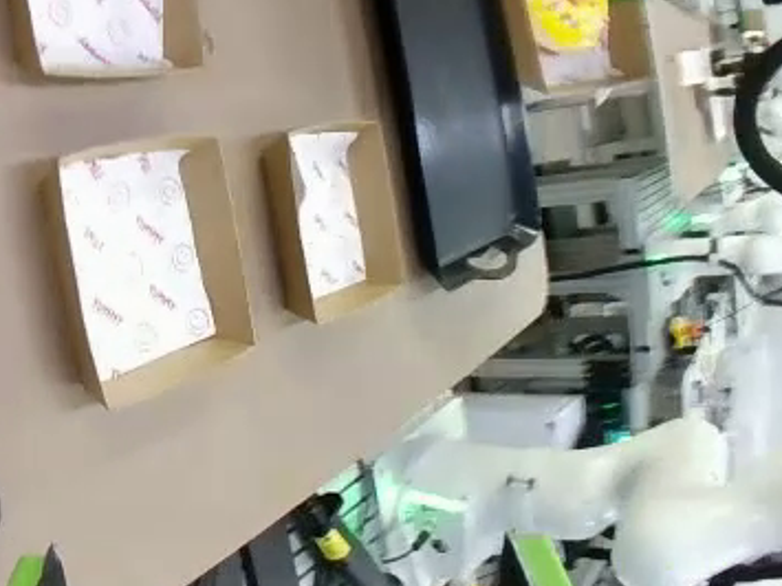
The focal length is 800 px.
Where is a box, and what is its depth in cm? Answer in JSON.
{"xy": [214, 254], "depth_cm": 52.5}
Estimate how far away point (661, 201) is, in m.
2.30
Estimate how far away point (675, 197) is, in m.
2.15
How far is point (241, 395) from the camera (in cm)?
56.1
